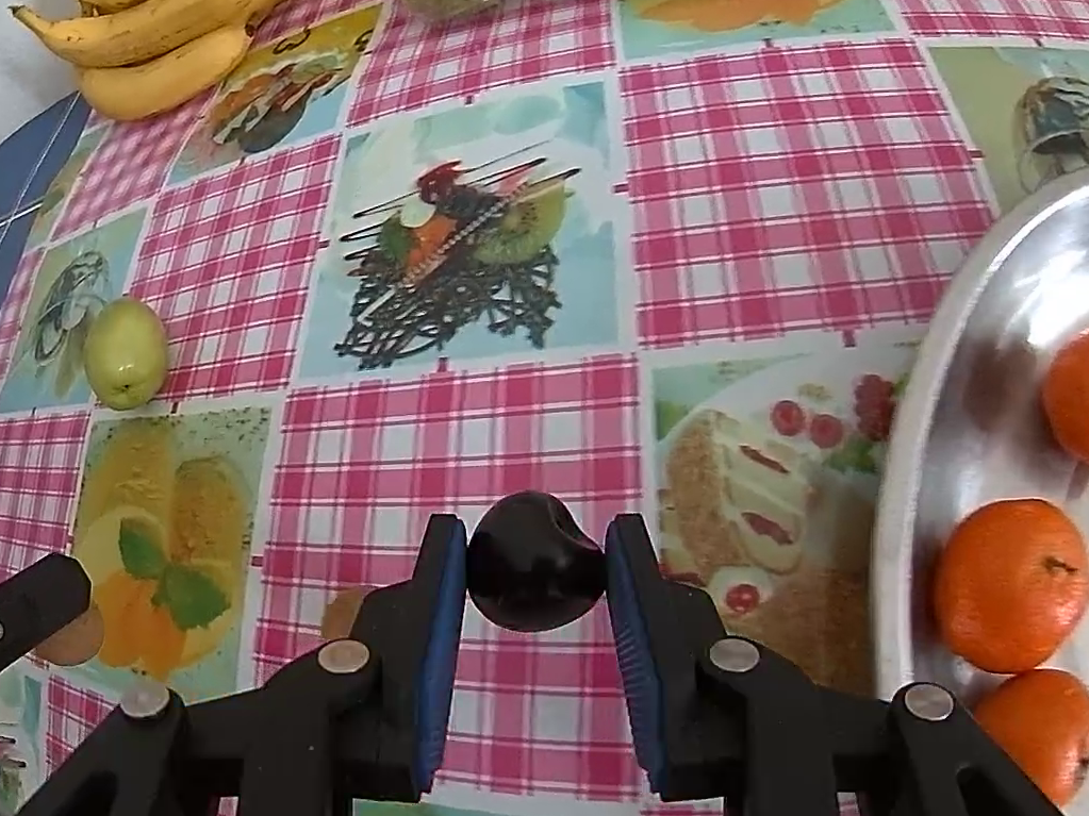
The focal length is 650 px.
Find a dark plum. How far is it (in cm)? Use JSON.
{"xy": [533, 569], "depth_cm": 11.6}
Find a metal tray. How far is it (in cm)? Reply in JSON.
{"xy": [903, 487], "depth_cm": 12.0}
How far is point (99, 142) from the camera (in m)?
0.392
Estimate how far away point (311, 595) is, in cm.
18.8
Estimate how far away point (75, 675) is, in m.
0.201
